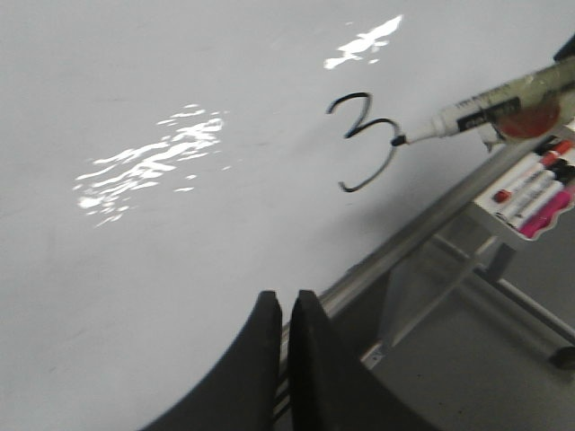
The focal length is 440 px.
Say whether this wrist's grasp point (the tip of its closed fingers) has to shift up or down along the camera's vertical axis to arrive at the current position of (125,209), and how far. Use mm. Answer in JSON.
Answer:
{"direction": "up", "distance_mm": 26}

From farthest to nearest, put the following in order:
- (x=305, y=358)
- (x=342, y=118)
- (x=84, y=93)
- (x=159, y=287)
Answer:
(x=342, y=118), (x=159, y=287), (x=84, y=93), (x=305, y=358)

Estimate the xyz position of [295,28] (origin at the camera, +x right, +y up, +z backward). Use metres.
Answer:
(0.005, 0.108, -0.284)

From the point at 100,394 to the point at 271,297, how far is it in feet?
0.62

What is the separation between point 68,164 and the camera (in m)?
0.23

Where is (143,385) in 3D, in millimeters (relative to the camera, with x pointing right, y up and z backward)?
(-82, -107, -255)

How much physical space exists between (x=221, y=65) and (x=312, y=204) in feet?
0.35

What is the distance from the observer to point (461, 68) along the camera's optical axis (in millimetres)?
359

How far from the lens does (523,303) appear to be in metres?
1.13

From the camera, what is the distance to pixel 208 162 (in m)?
0.26

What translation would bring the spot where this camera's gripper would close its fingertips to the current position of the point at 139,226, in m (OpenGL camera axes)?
(-0.082, 0.017, -0.131)

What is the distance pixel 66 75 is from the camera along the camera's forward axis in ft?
0.74

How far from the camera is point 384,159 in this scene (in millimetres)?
328

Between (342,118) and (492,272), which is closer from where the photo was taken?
(342,118)

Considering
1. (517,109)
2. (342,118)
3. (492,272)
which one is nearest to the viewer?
(517,109)

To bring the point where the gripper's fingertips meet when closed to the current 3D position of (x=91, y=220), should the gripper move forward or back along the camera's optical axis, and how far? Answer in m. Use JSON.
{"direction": "forward", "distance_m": 0.118}

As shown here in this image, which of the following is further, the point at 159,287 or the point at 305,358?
the point at 159,287

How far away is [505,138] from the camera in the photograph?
21.2 centimetres

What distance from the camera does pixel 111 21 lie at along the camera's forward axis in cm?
23.3

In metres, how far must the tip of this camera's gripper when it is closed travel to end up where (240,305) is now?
0.17

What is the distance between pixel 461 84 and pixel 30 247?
0.32 metres

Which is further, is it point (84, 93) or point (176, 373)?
point (176, 373)

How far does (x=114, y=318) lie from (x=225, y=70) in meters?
0.15

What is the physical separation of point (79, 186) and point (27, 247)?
0.04 m

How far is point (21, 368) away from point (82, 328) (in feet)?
0.11

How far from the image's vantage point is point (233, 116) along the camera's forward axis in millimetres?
269

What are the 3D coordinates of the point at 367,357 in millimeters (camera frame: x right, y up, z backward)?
(121, -243, -675)
